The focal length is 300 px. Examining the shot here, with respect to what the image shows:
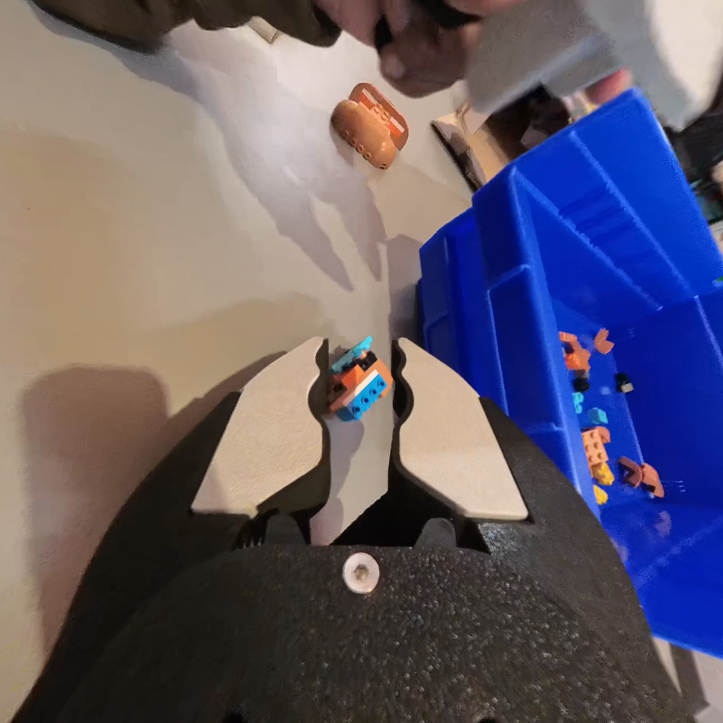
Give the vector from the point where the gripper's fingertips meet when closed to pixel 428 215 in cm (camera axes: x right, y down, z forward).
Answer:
(6.5, -13.2, 14.8)

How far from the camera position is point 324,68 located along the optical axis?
272 mm

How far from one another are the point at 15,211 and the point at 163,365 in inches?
3.56

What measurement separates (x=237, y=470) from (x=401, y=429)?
42mm

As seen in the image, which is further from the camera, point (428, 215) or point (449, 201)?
point (449, 201)

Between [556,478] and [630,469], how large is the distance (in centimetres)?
27.6

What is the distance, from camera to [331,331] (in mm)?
201

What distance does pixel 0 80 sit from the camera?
0.15m

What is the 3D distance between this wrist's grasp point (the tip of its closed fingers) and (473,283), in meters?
0.09

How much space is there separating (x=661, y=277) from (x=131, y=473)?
0.40 metres

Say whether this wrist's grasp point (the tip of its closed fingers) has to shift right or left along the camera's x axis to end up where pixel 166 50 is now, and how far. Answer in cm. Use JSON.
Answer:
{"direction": "left", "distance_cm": 12.6}

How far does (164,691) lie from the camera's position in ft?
0.12

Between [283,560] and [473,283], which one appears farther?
[473,283]

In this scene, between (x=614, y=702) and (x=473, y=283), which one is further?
(x=473, y=283)

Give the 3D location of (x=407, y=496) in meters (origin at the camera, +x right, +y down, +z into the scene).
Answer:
(0.011, 0.032, 0.072)

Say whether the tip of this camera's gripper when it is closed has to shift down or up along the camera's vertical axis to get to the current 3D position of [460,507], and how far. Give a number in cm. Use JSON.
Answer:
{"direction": "down", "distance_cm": 3.9}

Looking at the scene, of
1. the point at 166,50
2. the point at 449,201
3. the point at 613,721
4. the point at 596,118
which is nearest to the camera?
the point at 613,721

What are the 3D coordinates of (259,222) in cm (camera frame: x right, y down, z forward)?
(-6.6, -9.0, 19.6)

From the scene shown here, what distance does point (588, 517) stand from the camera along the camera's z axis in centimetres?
6.3

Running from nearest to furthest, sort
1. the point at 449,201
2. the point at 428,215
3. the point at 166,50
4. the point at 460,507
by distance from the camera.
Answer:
the point at 460,507 → the point at 166,50 → the point at 428,215 → the point at 449,201

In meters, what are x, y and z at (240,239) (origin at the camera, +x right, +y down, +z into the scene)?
(-0.074, -0.075, 0.186)

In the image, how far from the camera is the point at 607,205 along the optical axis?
0.19 m

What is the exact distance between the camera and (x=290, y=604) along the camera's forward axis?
0.151ft

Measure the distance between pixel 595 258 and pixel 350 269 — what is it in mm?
187

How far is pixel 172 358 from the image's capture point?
0.15 m

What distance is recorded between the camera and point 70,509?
118 mm

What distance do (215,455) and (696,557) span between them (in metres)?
0.22
